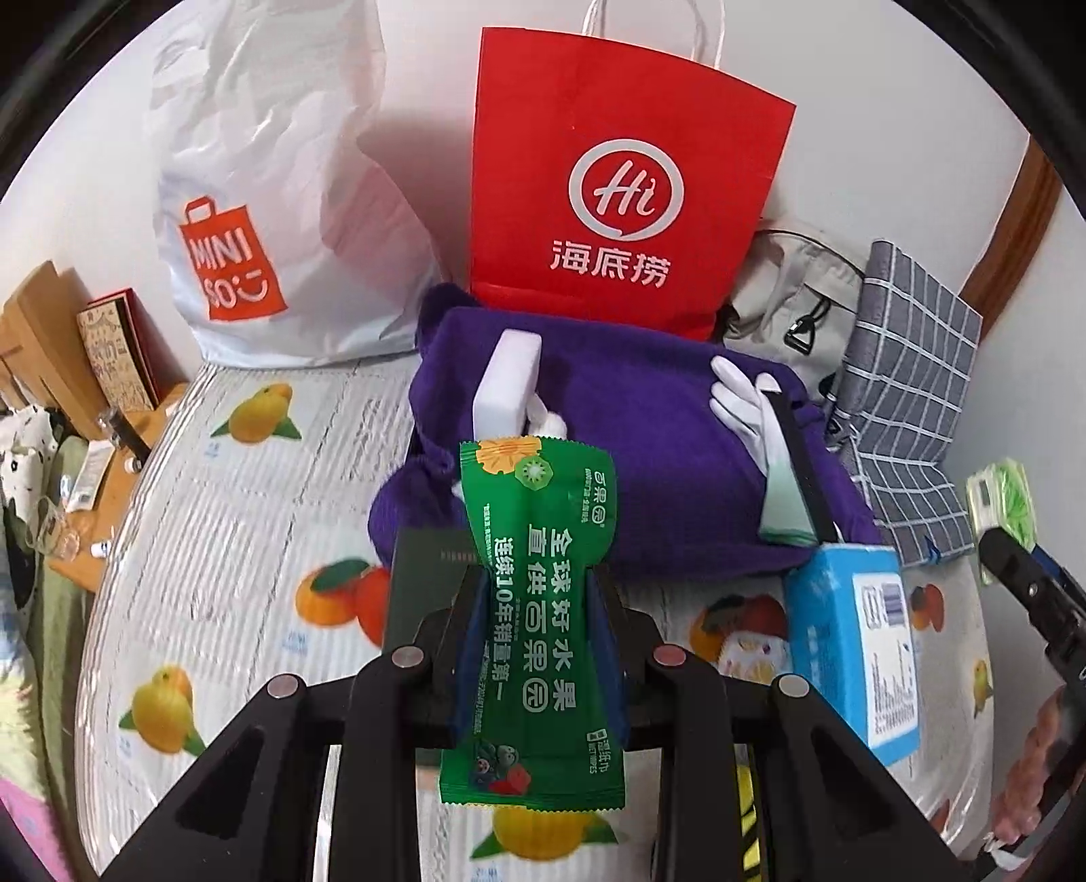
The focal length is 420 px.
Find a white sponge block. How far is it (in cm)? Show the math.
Location: (507, 387)
Endpoints: (481, 380), (532, 394)
Size in the image = √((532 - 481)² + (394 - 380)²) = 53 px
True size ≈ 3.4 cm
Depth = focal length × true size / size in the image = 420 × 3.4 / 53 = 26.9 cm
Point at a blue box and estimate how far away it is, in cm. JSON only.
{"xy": [846, 604], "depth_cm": 19.3}
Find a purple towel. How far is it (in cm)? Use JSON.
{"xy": [628, 390], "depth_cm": 34.1}
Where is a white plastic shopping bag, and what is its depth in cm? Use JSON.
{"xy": [296, 252], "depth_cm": 20.2}
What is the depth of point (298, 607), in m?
0.21
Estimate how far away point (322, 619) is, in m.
0.21
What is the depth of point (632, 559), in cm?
22.2
